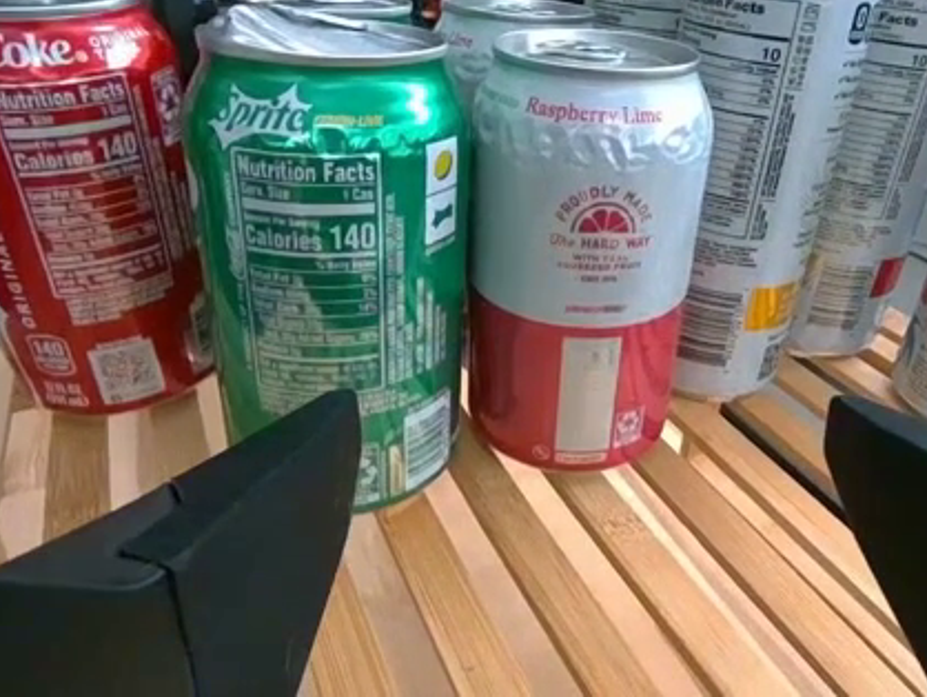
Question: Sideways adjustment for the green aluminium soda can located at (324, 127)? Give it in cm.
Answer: left by 5.5 cm

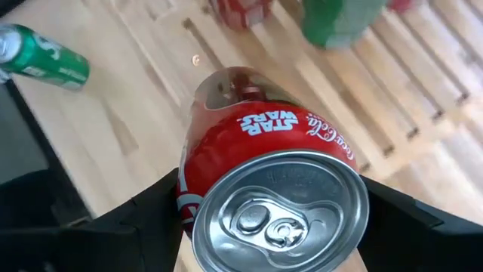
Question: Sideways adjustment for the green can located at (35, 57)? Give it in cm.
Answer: left by 30.0 cm

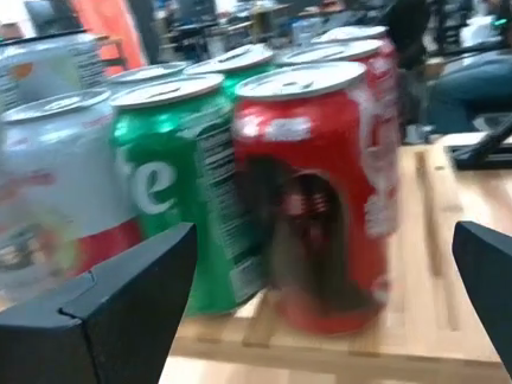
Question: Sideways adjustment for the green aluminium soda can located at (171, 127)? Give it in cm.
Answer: left by 6.2 cm

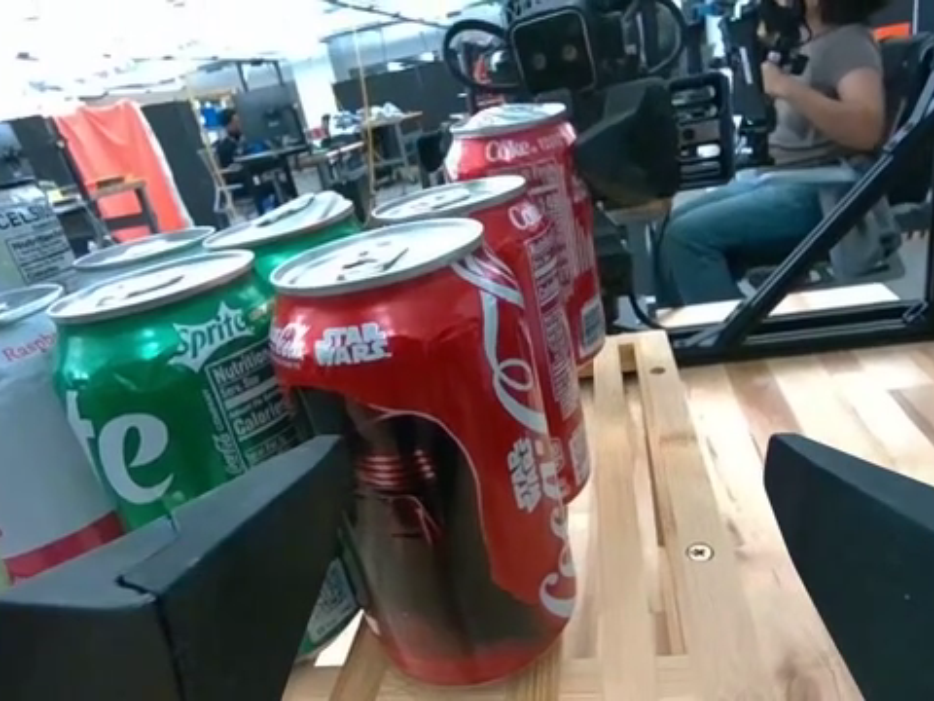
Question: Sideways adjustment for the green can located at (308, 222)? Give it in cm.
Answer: left by 7.7 cm

